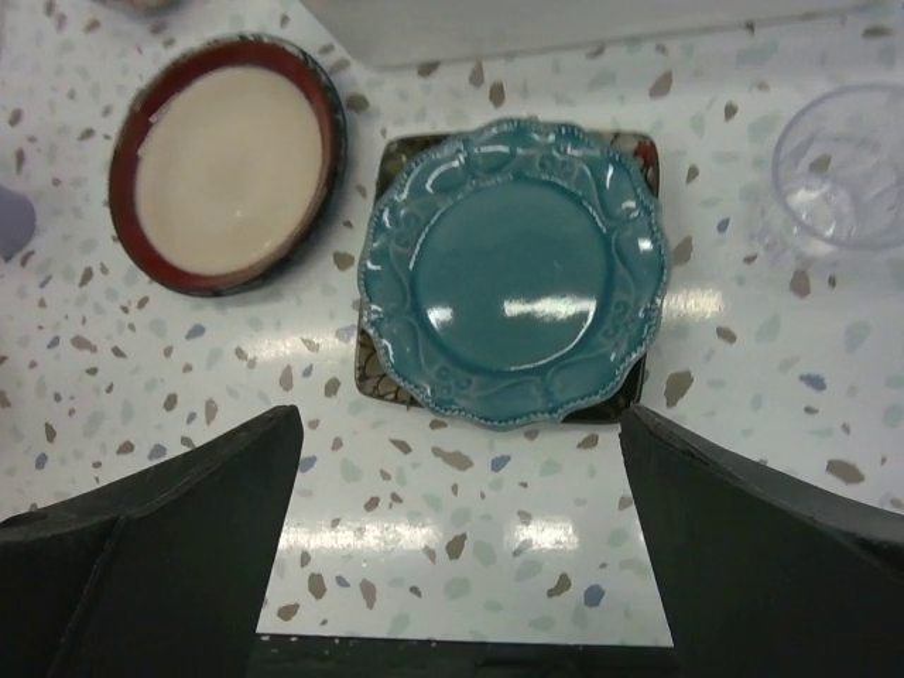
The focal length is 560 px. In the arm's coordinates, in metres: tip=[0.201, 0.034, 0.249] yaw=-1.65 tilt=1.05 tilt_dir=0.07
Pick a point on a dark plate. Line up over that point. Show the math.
Dark plate: pixel (269, 52)
Spot straight below the gripper: (550, 426)
Error right in the picture ≈ -0.205 m
Error up in the picture ≈ 0.286 m
Picture right, in the arm's axes = (cos(yaw), sin(yaw)) = (cos(-1.65), sin(-1.65)) = (-0.079, -0.997)
Picture up, in the arm's axes = (-sin(yaw), cos(yaw)) = (0.997, -0.079)
Move = error right · picture right + error up · picture up = -0.205 · (-0.079, -0.997) + 0.286 · (0.997, -0.079) = (0.301, 0.182) m
Goal = tip + move = (0.201, 0.034) + (0.301, 0.182) = (0.502, 0.216) m
Distance to move = √(0.301² + 0.182²) = 0.352 m
Lined up before moving (within 0.02 m)? 0.352 ≥ 0.02, so no
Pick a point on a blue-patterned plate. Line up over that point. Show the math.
Blue-patterned plate: pixel (513, 271)
Spot straight below the gripper: (550, 426)
Error right in the picture ≈ -0.020 m
Error up in the picture ≈ 0.103 m
Picture right, in the arm's axes = (cos(yaw), sin(yaw)) = (cos(-1.65), sin(-1.65)) = (-0.079, -0.997)
Picture up, in the arm's axes = (-sin(yaw), cos(yaw)) = (0.997, -0.079)
Move = error right · picture right + error up · picture up = -0.020 · (-0.079, -0.997) + 0.103 · (0.997, -0.079) = (0.104, 0.012) m
Goal = tip + move = (0.201, 0.034) + (0.104, 0.012) = (0.305, 0.046) m
Distance to move = √(0.104² + 0.012²) = 0.105 m
Lined up before moving (within 0.02 m)? 0.105 ≥ 0.02, so no
